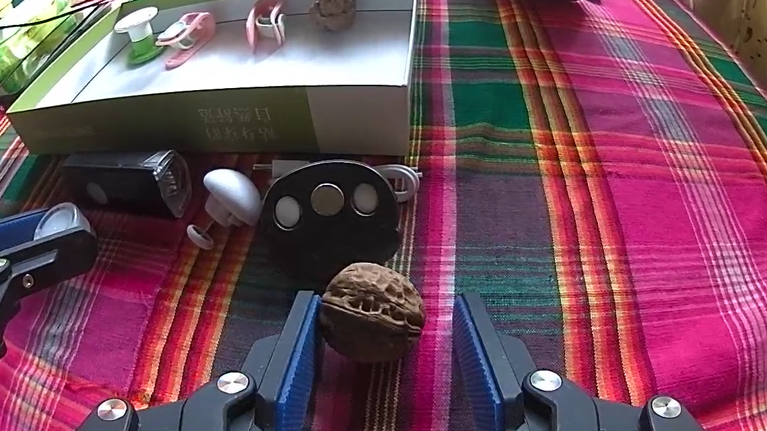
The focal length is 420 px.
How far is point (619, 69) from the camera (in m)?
0.21
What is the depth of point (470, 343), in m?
0.10
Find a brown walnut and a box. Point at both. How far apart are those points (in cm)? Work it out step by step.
Brown walnut: at (373, 310), depth ≈ 10.9 cm
Box: at (324, 92), depth ≈ 14.8 cm
Gap in the image plane ≈ 7.2 cm
Depth gap = 14.8 - 10.9 = 3.9 cm
Straight-line distance = √(gap in the image plane² + depth gap²) = √(7.2² + 3.9²) = 8.2 cm
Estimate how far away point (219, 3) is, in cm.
26.1
